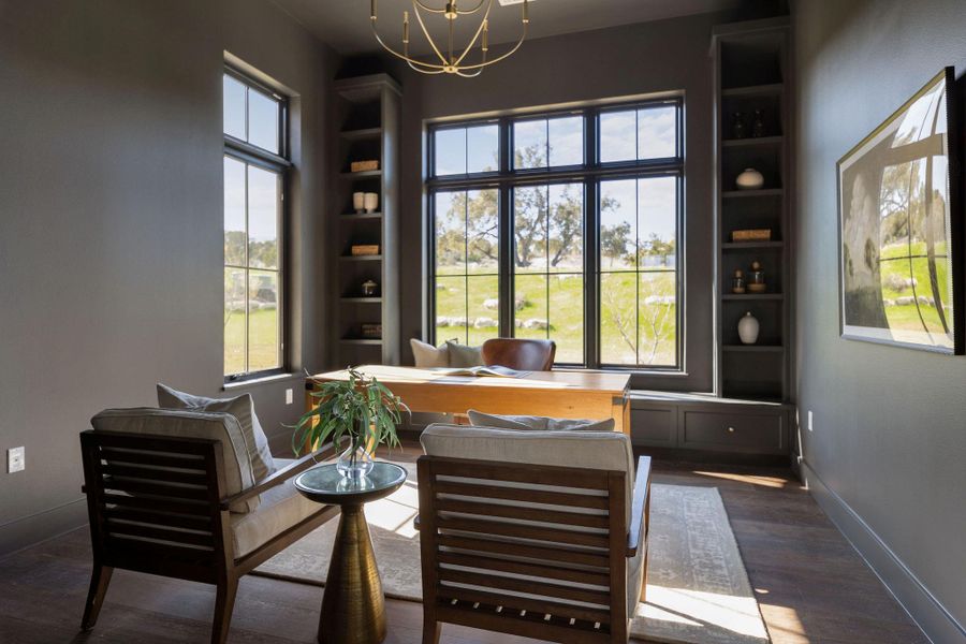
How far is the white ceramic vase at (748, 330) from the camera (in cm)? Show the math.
Edges: (748, 311), (748, 344)
Real span ~ 24.2 cm
Span in pixels = 344 - 311 = 33 px
Focal length ~ 570 px
Depth = focal length * real span / span in pixels = 570 * 24.2 / 33 = 418.0 cm
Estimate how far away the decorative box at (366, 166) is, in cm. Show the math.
Edges: (349, 167), (379, 164)
Real span ~ 26.1 cm
Span in pixels = sqrt((379 - 349)**2 + (167 - 164)**2) = 30 px
Depth = focal length * real span / span in pixels = 570 * 26.1 / 30 = 495.9 cm
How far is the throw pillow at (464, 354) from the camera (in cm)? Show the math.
Edges: (447, 356), (481, 356)
Real span ~ 26.9 cm
Span in pixels = 481 - 447 = 34 px
Depth = focal length * real span / span in pixels = 570 * 26.9 / 34 = 451.0 cm
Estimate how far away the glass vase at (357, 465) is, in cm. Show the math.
Edges: (367, 451), (342, 477)
Real span ~ 12.3 cm
Span in pixels = sqrt((367 - 342)**2 + (477 - 451)**2) = 36 px
Depth = focal length * real span / span in pixels = 570 * 12.3 / 36 = 194.8 cm
